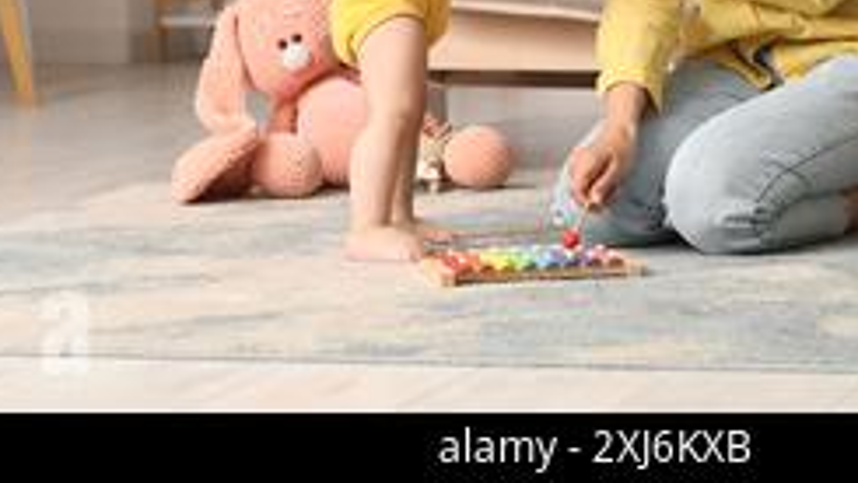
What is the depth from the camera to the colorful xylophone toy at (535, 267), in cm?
419.7
